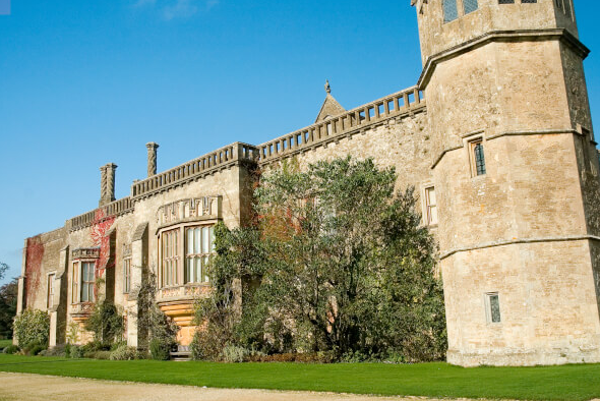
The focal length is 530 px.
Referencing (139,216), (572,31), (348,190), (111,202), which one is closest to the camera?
(572,31)

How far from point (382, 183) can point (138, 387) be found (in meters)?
8.68

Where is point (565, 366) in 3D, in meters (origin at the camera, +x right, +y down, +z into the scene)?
(5.18, 3.24, 10.24)

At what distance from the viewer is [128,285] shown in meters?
26.2

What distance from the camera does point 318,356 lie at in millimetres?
14871

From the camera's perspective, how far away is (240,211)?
63.9ft

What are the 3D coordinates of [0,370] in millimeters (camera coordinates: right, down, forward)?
(-9784, 5567, 17444)

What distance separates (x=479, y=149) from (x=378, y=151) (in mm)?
4861

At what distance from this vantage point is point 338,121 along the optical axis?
60.0 ft

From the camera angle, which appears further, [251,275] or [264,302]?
[251,275]

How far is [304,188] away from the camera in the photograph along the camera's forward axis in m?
16.2

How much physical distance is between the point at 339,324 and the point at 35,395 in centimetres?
784

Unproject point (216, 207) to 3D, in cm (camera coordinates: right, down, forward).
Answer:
(-314, 25, 1992)

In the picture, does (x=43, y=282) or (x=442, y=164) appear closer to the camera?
(x=442, y=164)

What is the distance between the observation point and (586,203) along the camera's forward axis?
38.6ft

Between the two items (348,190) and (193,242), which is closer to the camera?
(348,190)

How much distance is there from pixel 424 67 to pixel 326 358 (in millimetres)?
8311

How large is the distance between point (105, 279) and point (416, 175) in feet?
59.0

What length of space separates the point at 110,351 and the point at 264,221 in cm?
1119

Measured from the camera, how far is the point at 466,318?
11786 millimetres

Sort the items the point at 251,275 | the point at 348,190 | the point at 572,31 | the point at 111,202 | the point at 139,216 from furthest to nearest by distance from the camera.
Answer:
the point at 111,202, the point at 139,216, the point at 251,275, the point at 348,190, the point at 572,31

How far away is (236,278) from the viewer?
721 inches

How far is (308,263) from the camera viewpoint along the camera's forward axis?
15283 mm
